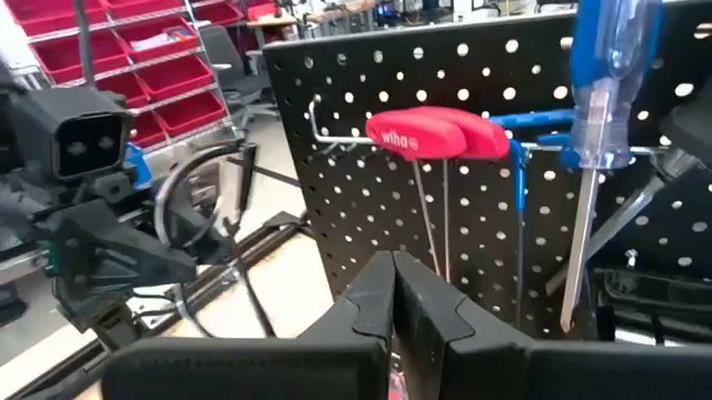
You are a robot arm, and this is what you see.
Operator: At what distance from the camera does the blue T-handle key seen at (x=523, y=123) appear in centimetres?
Robot: 19.1 cm.
Operator: Which sits closer to the camera, point (x=181, y=19) or the translucent blue handle seen at (x=600, y=67), in this frame?
Robot: The translucent blue handle seen at (x=600, y=67).
Operator: Please report the distance between the lens and point (x=408, y=291). I need it in centimetres.
Robot: 8.2 cm.
Operator: Relative to the camera, is point (x=664, y=76) farther off than point (x=406, y=276)? Return a boolean.
Robot: True
Operator: What distance is point (x=168, y=125) from the camera at in centimetres?
Robot: 335.5 cm.
Operator: Estimate the camera's range to point (x=520, y=85). I need it in centimetres.
Robot: 19.4 cm.
Operator: Taking depth into account, what's the distance between the translucent blue handle seen at (x=600, y=67) and the blue T-handle key seen at (x=523, y=123) in centimetres?
Robot: 4.6 cm.
Operator: For this image, determine the depth of point (x=674, y=191). I need it in centimetres.
Robot: 19.1 cm.
